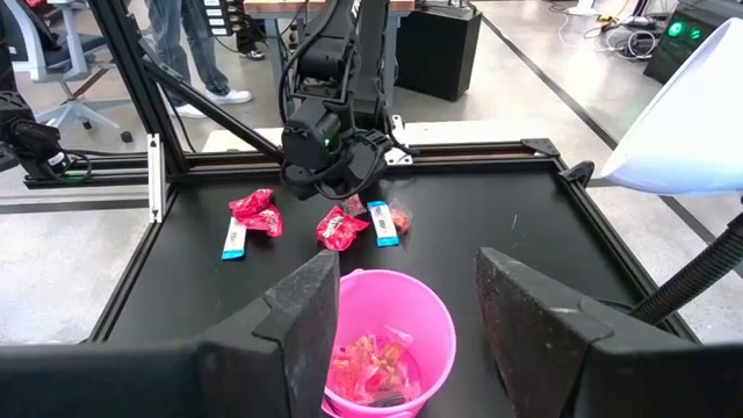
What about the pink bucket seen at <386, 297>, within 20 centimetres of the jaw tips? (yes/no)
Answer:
no
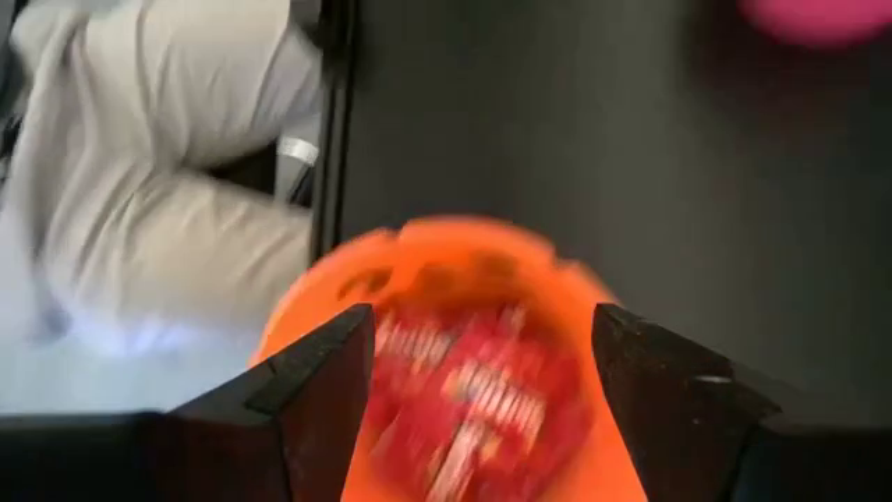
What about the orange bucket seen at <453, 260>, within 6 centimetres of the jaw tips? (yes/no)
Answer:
no
